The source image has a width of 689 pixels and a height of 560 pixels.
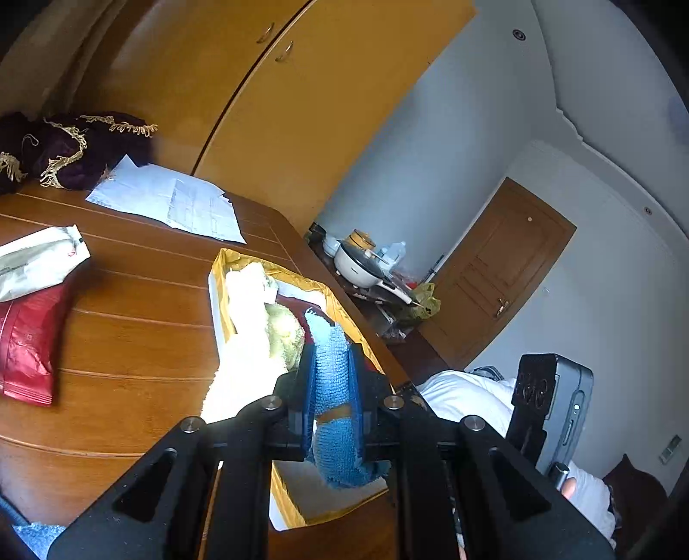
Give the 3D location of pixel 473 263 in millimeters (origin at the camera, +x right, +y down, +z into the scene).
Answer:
(1497, -193, 2512)

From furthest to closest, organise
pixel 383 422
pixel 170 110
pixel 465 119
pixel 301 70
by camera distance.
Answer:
pixel 465 119 → pixel 301 70 → pixel 170 110 → pixel 383 422

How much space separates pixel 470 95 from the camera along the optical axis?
1452 mm

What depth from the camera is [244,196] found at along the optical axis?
67.3 centimetres

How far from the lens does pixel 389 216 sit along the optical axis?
1864mm

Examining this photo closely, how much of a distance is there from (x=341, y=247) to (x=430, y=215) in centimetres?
118.8

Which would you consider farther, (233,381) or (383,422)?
(233,381)

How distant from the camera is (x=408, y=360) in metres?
2.18

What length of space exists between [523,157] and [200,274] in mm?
3303

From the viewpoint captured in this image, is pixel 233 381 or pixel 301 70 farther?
pixel 301 70

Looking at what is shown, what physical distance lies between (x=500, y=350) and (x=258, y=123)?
9.014 ft

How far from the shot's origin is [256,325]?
0.604 feet

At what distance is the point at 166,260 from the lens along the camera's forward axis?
0.931 feet

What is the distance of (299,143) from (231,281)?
0.56m

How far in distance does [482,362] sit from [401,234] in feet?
5.25

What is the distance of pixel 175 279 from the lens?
0.27 metres

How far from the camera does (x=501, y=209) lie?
7.654ft

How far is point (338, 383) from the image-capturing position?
0.11 meters

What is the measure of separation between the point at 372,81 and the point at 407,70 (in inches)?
5.68

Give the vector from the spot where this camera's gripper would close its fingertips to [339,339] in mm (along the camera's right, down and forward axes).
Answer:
(4, -7, -5)

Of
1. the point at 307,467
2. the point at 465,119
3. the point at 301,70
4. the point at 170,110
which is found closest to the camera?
the point at 307,467

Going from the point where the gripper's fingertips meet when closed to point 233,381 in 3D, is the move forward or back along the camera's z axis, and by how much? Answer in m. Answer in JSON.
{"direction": "forward", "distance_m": 0.027}

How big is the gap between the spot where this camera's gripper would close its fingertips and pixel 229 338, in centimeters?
10.7

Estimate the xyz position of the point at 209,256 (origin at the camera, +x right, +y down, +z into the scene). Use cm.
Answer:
(-17.5, -3.7, 35.2)

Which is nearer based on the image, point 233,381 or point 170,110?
point 233,381

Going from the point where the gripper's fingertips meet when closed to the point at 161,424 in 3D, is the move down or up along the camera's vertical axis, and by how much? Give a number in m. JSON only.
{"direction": "down", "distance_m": 0.067}

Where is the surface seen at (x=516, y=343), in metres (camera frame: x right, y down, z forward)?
(1.848, 0.612, 2.129)
